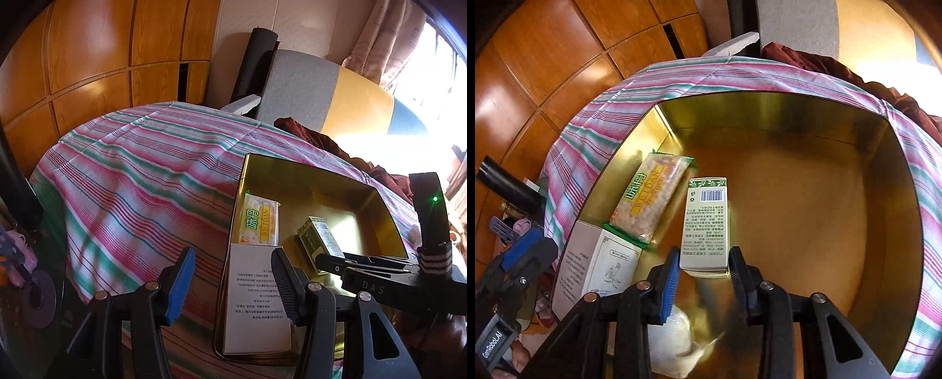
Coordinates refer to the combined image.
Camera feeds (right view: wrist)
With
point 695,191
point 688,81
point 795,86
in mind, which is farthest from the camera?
point 688,81

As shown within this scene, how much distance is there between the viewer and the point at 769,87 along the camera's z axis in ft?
0.749

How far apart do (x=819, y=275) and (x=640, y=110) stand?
1.269ft

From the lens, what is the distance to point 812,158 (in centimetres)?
15.4

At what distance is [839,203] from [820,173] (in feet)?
0.115

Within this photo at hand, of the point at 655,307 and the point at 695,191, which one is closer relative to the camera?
the point at 655,307

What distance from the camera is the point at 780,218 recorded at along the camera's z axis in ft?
0.462

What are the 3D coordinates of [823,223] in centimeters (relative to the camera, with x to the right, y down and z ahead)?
(9.9, 1.7, 12.6)

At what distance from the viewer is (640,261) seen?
16.0 cm

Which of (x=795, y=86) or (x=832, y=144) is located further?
(x=795, y=86)

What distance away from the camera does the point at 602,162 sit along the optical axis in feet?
0.872

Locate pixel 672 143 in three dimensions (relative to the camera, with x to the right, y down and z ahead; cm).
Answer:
(-4.3, -7.9, 22.4)

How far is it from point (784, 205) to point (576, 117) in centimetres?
75.6

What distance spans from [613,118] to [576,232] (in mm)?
336

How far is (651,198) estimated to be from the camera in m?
0.164

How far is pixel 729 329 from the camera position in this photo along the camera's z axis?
0.368ft

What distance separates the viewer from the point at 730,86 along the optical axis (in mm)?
262
